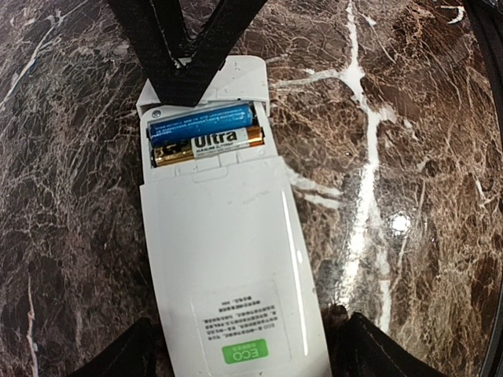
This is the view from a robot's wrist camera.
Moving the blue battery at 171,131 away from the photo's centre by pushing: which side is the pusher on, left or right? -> right
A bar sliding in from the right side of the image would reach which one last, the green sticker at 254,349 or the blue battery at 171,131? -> the blue battery
